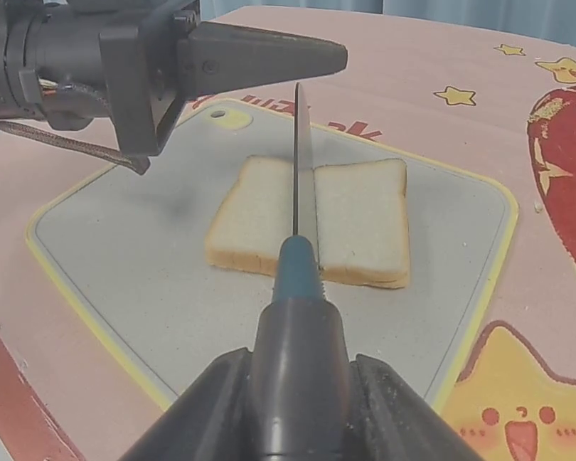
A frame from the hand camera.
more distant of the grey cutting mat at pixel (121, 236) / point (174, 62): The grey cutting mat at pixel (121, 236)
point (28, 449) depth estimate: 12.7cm
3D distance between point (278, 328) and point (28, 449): 13.6cm
